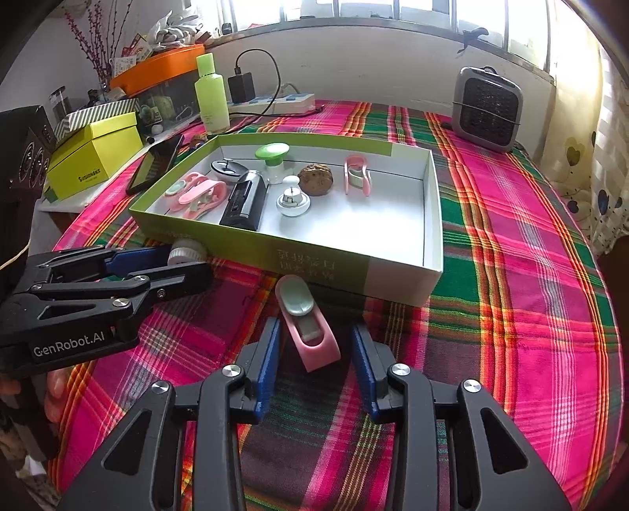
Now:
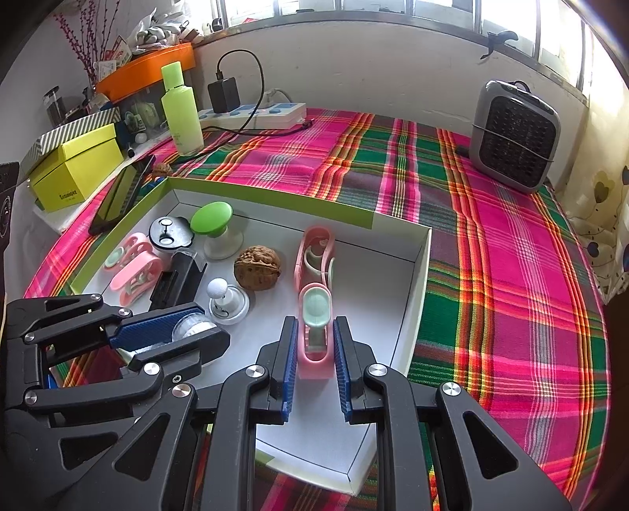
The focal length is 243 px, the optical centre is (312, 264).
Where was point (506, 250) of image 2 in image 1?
[488, 180]
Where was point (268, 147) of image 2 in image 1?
[292, 124]
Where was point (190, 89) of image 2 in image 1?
[220, 76]
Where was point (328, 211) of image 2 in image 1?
[360, 145]
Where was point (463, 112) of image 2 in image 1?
[446, 99]
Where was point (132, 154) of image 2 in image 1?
[152, 140]
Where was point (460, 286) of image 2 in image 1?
[458, 195]
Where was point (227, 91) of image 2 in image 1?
[245, 83]
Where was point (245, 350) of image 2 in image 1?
[314, 230]
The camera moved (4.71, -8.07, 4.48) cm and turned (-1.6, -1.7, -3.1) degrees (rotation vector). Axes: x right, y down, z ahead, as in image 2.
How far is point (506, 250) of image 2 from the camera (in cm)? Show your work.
Match in image 1: (488, 180)
Lens distortion: too large to triangulate
Estimated depth ~ 16.6 cm
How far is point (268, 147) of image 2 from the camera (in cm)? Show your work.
Match in image 1: (292, 124)
Lens distortion: too large to triangulate
Estimated depth ~ 29.0 cm
